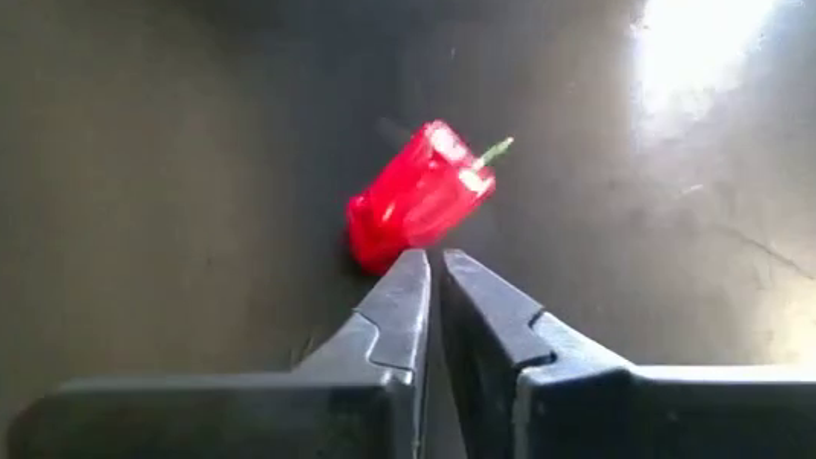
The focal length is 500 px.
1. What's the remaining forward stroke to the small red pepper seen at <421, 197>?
That'd be 0.6 cm.
